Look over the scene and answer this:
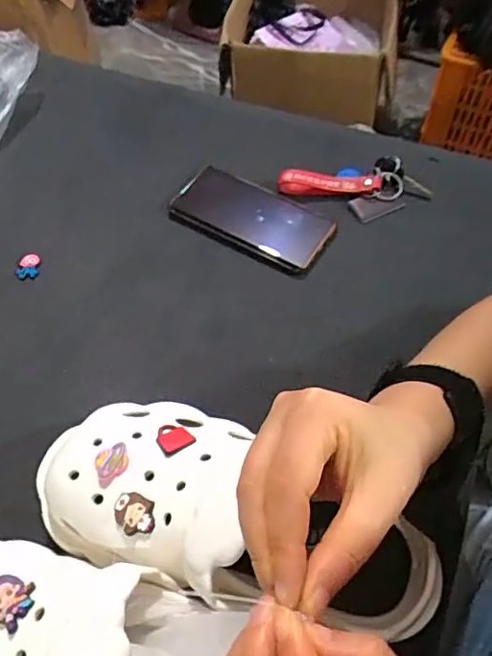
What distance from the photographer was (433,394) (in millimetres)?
306

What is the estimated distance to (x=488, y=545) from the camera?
511 mm

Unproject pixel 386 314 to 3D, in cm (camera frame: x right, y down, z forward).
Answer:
(12.5, -1.2, 48.5)

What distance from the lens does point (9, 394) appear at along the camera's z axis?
1.532 ft

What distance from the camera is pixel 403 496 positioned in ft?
0.79

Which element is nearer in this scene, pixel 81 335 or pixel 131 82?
pixel 81 335

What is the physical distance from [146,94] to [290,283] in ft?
1.06

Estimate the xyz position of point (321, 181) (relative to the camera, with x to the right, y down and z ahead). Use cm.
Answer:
(7.8, -15.1, 56.0)

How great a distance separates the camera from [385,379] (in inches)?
13.06

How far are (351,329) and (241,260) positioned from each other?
12.4 centimetres

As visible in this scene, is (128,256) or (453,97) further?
(453,97)

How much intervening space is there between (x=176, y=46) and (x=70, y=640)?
2177 millimetres

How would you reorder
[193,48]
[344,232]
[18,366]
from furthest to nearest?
1. [193,48]
2. [344,232]
3. [18,366]

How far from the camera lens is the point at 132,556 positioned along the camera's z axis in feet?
1.07

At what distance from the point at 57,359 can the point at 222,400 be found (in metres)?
0.15

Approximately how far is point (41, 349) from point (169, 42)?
1.94 meters

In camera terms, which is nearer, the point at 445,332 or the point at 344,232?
the point at 445,332

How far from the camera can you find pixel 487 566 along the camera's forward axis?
0.49 meters

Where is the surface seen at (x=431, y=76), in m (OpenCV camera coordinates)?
(0.690, -0.938, 2.026)

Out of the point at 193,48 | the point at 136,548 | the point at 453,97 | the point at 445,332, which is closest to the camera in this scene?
the point at 136,548

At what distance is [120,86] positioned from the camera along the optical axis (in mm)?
660

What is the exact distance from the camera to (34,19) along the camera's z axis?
128.4 centimetres

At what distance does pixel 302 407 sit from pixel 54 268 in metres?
0.38
